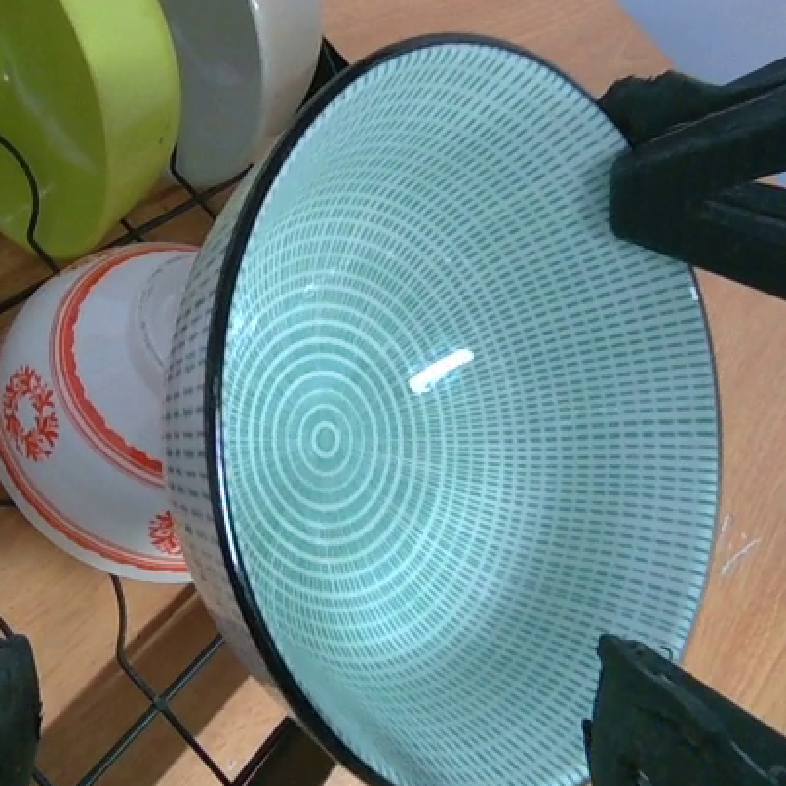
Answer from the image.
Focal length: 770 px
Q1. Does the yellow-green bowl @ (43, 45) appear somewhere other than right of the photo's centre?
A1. Yes

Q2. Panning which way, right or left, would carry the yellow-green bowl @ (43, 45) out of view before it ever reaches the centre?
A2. Right

